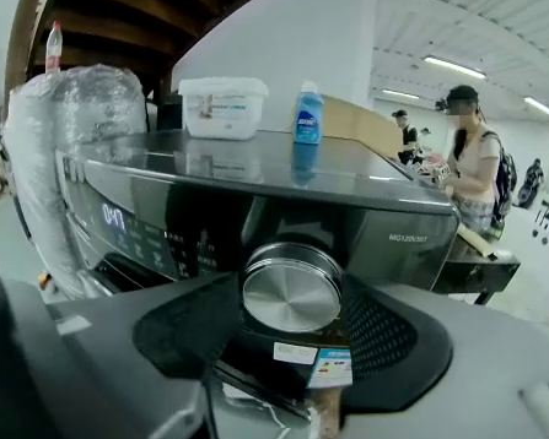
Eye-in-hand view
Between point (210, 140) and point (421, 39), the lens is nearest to point (210, 140).
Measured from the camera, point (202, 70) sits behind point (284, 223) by 117.4 cm.
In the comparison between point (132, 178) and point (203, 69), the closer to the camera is point (132, 178).
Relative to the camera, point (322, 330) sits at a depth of 13.9 cm.
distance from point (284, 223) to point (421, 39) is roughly 389.1 cm
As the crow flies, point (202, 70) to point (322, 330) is 195.0 cm.
